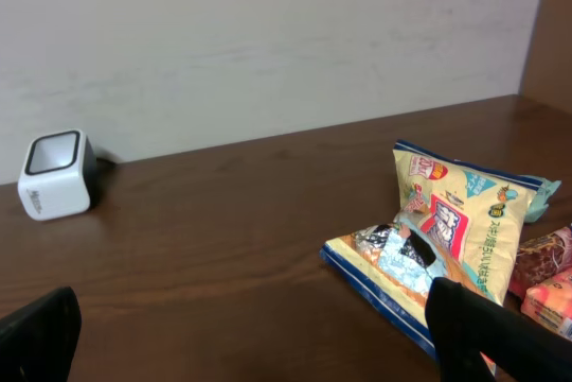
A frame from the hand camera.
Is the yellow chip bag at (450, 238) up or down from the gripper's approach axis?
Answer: down
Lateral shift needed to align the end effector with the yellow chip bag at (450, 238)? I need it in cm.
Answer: 18.3 cm right
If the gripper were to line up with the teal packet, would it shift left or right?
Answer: right
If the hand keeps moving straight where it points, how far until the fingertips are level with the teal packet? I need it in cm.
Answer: 23.9 cm
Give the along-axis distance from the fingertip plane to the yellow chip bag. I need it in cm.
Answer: 19.0 cm
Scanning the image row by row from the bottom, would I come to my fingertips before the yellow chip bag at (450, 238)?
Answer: yes
